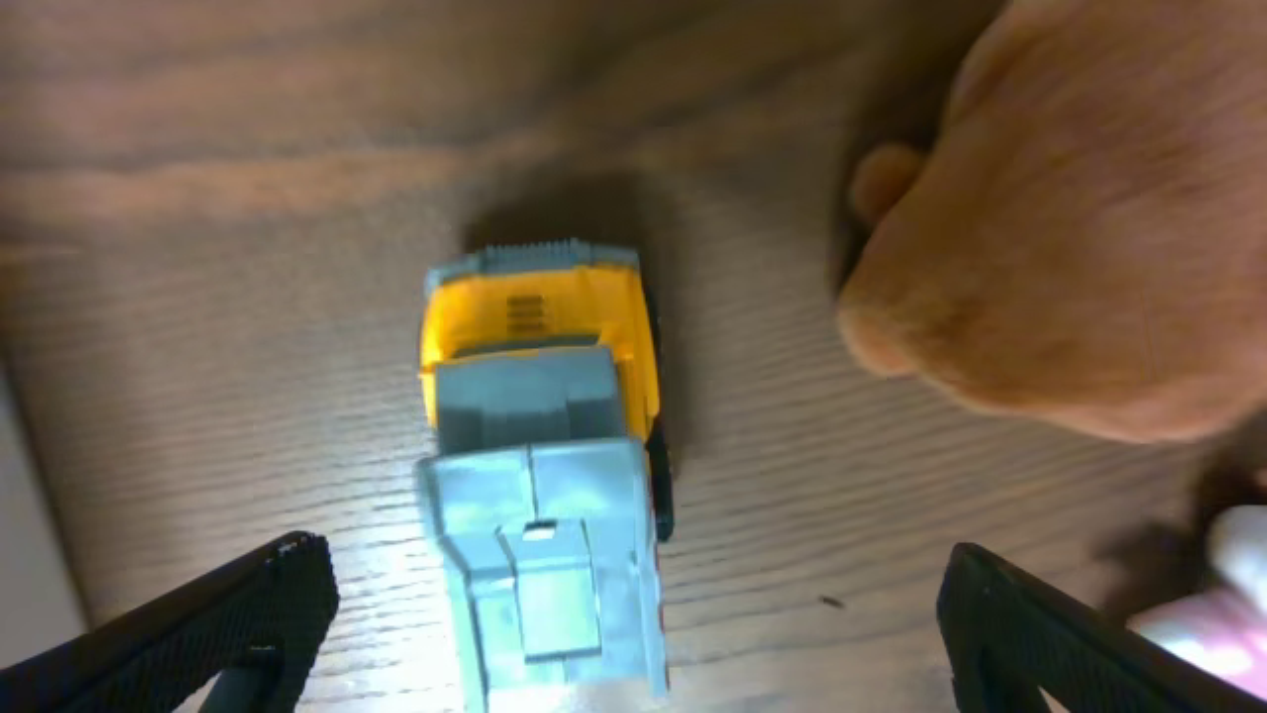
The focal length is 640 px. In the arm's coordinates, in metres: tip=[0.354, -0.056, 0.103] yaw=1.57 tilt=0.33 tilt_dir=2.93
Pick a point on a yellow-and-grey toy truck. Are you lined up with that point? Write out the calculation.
Yellow-and-grey toy truck: at (545, 494)
Spot straight below the gripper: (615, 508)
Error right in the picture ~ -0.014 m
Error up in the picture ~ 0.003 m
Picture right, in the arm's axes = (cos(yaw), sin(yaw)) = (cos(1.57), sin(1.57)) = (0.001, 1.000)
Picture up, in the arm's axes = (-sin(yaw), cos(yaw)) = (-1.000, 0.001)
Move = error right * picture right + error up * picture up = -0.014 * (0.001, 1.000) + 0.003 * (-1.000, 0.001) = (-0.003, -0.014) m
Target = tip + move = (0.354, -0.056) + (-0.003, -0.014) = (0.351, -0.070) m
Length of the move = sqrt((-0.003)**2 + (-0.014)**2) = 0.014 m
Lined up (within 0.02 m)? 0.014 < 0.02, so yes
